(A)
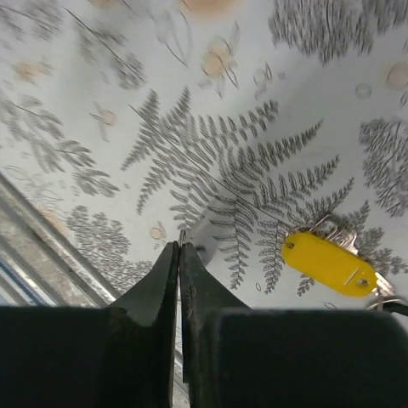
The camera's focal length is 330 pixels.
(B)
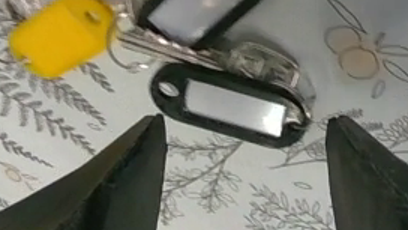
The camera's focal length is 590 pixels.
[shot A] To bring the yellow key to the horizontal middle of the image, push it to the left.
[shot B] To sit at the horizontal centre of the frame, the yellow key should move right.
